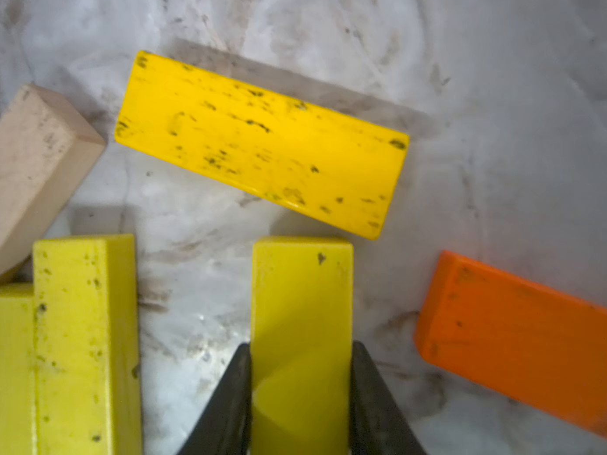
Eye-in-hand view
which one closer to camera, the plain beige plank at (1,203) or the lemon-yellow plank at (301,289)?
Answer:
lemon-yellow plank
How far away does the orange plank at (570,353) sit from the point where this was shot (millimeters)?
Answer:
76
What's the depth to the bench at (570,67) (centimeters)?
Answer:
8.8
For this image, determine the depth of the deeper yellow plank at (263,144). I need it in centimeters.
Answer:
8.9
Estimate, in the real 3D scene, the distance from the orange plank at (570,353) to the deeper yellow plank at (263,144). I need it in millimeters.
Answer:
98
